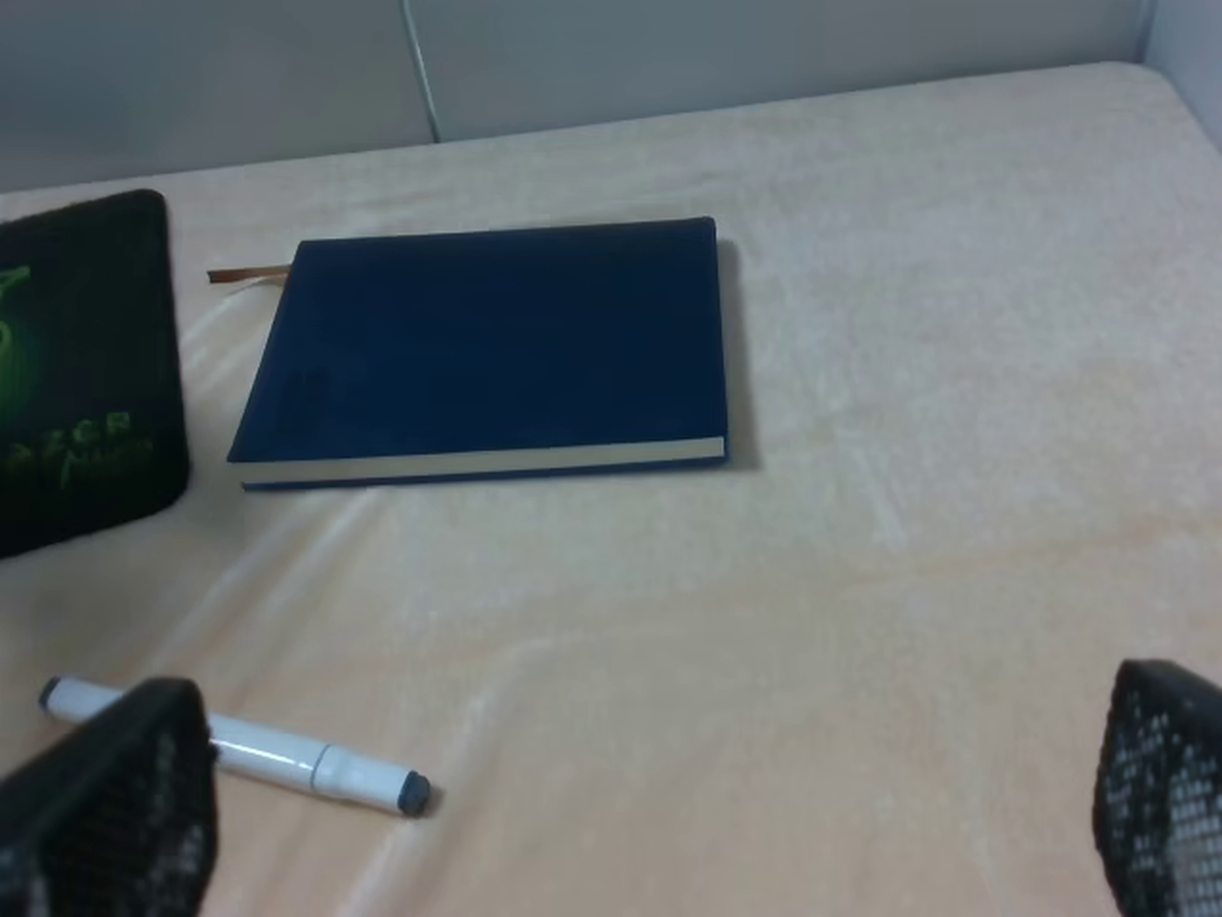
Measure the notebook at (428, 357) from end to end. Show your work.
True span ≈ 20.8 cm
Opposite edges: (260, 367), (720, 341)
Span in pixels = sqrt((720 - 260)^2 + (367 - 341)^2) = 461 px
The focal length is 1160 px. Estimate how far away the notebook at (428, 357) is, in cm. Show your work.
Depth = focal length * true span / span in pixels = 1160 * 20.8 / 461 = 52.3 cm
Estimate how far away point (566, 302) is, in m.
0.543
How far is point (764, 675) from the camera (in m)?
0.415
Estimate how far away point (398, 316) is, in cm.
54.7
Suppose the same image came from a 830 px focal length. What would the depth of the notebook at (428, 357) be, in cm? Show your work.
Depth = focal length * true span / span in pixels = 830 * 20.8 / 461 = 37.4 cm
